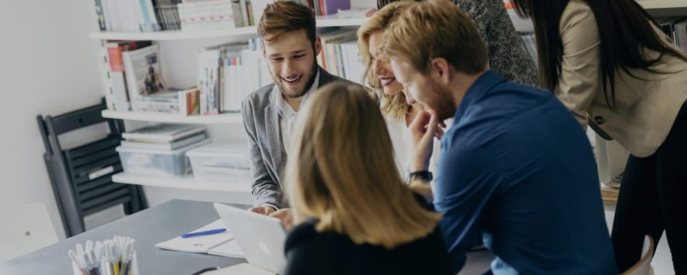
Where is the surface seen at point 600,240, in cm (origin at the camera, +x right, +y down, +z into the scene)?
(51, 21, 159)

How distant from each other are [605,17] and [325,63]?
131cm

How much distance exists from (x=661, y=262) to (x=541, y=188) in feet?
5.06

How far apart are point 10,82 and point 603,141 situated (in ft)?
8.72

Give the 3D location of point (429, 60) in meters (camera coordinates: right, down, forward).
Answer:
(0.17, -0.16, 1.62)

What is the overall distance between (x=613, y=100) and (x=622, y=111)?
0.07 m

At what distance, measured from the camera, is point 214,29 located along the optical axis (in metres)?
3.38

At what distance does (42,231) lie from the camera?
9.47ft

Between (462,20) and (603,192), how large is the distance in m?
1.35

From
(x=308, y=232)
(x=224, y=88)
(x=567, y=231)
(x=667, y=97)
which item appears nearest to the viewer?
(x=308, y=232)

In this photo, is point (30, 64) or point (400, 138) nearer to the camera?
point (400, 138)

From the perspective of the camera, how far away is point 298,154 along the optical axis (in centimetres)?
133

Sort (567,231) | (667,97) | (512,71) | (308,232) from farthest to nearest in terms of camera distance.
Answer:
1. (512,71)
2. (667,97)
3. (567,231)
4. (308,232)

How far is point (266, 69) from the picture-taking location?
133 inches

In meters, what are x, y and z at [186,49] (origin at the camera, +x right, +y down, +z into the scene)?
(-0.77, -0.43, 3.91)

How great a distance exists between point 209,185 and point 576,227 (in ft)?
7.95

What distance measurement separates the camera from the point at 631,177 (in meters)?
2.29

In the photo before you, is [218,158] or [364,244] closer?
[364,244]

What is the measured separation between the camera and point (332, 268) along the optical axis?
1.29 metres

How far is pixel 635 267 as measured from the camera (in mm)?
1541

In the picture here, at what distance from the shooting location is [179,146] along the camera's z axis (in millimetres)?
3838

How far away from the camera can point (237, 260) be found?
2.00 m
